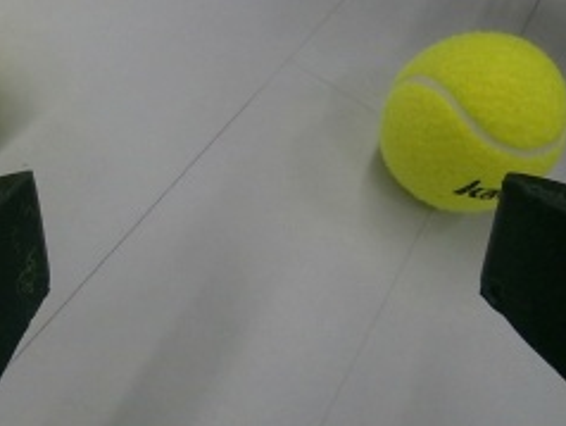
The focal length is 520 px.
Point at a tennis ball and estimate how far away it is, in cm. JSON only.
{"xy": [476, 110], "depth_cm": 17.2}
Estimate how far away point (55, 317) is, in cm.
16.8
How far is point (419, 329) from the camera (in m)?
0.19
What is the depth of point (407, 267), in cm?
20.4
